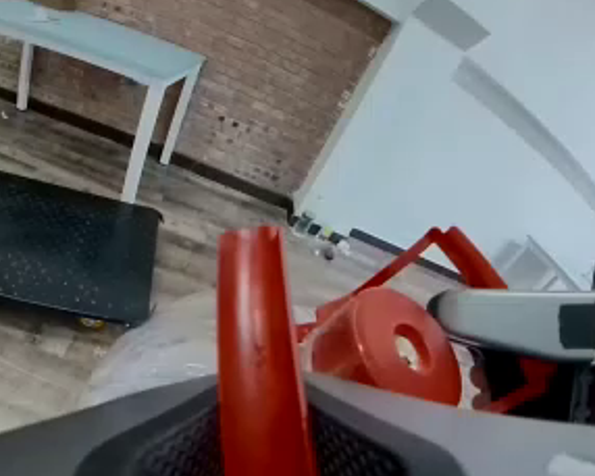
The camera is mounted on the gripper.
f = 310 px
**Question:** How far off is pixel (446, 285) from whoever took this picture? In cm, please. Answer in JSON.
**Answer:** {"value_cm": 264.0}

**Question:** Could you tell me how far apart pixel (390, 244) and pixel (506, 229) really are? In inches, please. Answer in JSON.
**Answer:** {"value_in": 43.0}

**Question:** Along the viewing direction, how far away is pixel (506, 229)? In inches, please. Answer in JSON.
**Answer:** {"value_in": 99.2}

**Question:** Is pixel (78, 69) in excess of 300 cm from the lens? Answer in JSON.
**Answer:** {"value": false}

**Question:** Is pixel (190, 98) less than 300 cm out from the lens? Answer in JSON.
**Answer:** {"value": true}

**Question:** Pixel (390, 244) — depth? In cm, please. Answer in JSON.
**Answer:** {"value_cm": 247.5}

